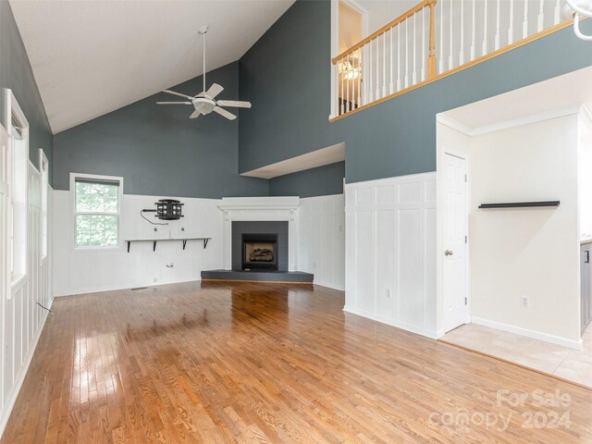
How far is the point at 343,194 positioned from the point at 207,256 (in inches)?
142

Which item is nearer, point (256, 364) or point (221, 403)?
point (221, 403)

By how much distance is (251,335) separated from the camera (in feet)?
11.6

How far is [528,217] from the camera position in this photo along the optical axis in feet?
11.4

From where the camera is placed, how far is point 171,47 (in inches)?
174

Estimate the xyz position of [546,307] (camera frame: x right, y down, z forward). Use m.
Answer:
(2.83, 0.97, 3.33)

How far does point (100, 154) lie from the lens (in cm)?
580

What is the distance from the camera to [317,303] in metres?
4.96

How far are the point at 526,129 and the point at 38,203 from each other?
593cm

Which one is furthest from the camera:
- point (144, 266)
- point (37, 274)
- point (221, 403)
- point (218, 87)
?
point (144, 266)

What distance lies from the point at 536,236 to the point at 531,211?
0.97 ft

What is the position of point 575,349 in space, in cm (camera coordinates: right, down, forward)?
(294, 133, 308)

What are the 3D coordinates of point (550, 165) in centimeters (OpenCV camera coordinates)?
(290, -65, 335)

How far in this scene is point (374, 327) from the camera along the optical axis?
12.5 feet

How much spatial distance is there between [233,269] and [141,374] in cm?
476

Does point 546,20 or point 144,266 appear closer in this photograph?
point 546,20

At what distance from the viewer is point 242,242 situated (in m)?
7.43

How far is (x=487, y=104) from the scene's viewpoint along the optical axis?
10.4 ft

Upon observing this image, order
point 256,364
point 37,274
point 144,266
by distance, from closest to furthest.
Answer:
point 256,364 < point 37,274 < point 144,266

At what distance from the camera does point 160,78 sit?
5508 millimetres

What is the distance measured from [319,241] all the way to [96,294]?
451 centimetres

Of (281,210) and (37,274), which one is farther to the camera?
(281,210)

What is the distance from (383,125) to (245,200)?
163 inches
